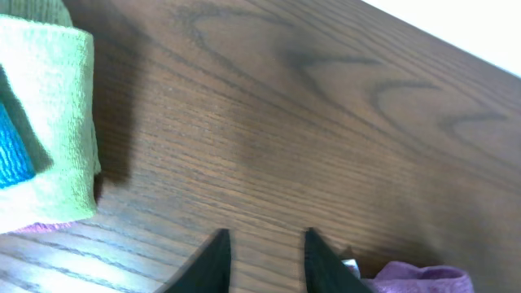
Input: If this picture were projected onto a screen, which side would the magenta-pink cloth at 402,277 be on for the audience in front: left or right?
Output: right
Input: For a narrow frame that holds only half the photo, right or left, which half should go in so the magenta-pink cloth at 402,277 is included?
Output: right
